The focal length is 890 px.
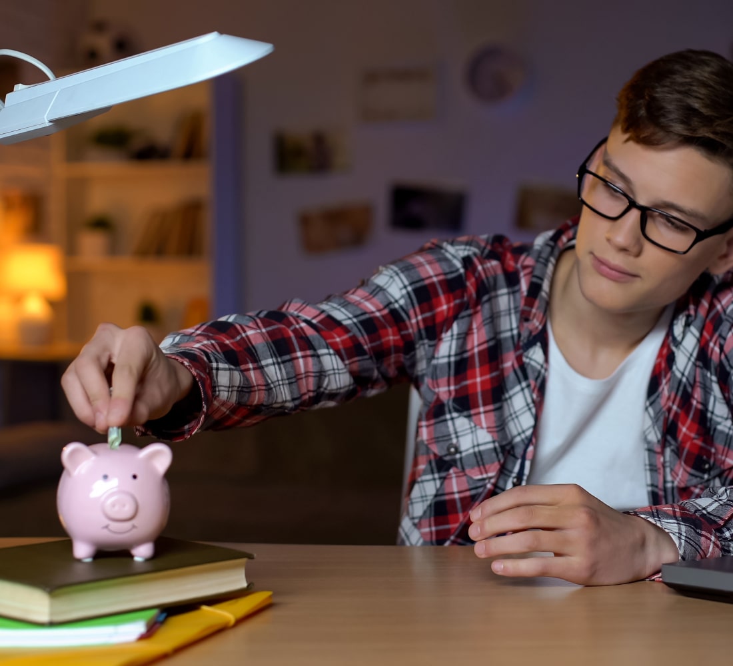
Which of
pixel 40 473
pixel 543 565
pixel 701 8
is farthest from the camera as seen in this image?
pixel 701 8

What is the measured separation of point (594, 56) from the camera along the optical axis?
4.45 metres

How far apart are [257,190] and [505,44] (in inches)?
59.8

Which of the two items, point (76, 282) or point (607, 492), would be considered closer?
point (607, 492)

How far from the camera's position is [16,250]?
4.84m

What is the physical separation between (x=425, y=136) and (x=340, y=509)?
2.94 meters

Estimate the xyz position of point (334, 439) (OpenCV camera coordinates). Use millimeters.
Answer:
(-82, 274, 2291)

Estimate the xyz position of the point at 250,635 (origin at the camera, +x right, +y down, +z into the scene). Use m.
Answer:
(-0.09, 0.23, 0.66)

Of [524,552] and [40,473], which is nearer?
[524,552]

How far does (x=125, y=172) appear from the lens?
4.88m

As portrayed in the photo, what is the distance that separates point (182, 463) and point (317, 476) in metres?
0.35

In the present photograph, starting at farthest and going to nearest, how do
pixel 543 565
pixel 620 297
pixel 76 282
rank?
pixel 76 282 → pixel 620 297 → pixel 543 565

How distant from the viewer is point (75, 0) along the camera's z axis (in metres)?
5.07

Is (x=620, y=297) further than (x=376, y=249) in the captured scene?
No

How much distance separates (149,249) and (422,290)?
3776 millimetres

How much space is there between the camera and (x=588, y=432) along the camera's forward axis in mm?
1356

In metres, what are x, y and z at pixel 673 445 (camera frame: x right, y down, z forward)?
(0.46, 0.17, 1.32)

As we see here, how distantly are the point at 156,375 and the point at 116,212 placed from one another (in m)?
4.53

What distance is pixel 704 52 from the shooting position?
124cm

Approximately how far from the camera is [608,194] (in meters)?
1.19

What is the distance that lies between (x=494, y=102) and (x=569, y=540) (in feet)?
13.1

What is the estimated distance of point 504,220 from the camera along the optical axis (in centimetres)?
462

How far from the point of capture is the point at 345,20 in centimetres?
474
